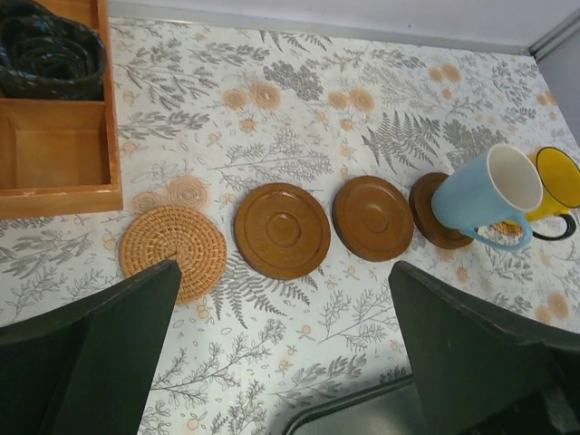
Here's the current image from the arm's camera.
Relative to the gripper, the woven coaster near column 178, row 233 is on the left.
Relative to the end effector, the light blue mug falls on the right.
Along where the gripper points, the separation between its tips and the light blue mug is 0.20 m.
